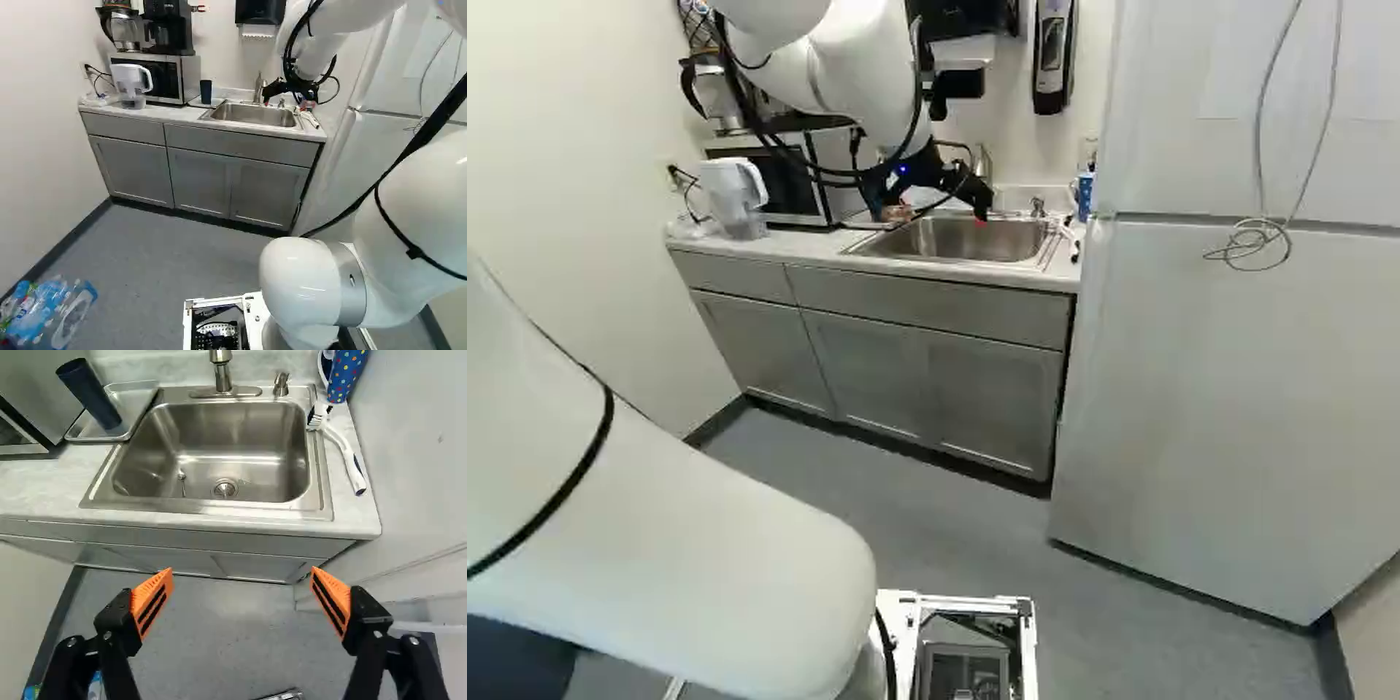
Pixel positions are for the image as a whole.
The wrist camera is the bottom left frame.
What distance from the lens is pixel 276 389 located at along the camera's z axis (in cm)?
56.6

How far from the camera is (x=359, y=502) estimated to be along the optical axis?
0.395m

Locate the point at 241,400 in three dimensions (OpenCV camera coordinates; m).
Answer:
(0.003, -0.450, 0.580)

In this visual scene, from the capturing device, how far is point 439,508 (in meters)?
0.231

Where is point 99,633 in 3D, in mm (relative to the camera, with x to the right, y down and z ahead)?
(-83, 59, 101)

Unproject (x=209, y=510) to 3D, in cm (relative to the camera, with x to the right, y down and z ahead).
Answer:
(-7.4, -5.5, 42.2)

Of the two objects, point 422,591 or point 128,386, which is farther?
point 128,386

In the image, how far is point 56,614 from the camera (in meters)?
1.125

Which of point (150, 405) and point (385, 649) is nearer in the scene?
point (385, 649)

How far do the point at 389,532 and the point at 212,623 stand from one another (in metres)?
1.052

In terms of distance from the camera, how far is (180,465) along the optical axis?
2.428 ft

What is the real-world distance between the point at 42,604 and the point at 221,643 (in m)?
1.159

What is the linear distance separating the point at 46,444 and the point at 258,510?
2.219ft

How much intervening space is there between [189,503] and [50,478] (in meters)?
0.472

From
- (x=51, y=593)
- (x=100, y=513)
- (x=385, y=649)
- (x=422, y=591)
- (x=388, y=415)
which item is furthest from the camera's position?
(x=51, y=593)

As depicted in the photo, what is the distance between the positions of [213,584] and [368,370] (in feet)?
3.935

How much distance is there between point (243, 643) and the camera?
1035 mm

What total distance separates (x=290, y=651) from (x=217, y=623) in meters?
0.452

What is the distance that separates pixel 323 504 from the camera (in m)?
0.399

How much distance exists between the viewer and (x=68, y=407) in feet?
1.786

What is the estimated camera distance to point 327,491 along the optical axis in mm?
413

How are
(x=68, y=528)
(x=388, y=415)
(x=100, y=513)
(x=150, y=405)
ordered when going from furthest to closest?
(x=150, y=405)
(x=68, y=528)
(x=100, y=513)
(x=388, y=415)

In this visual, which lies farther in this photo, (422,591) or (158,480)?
(158,480)
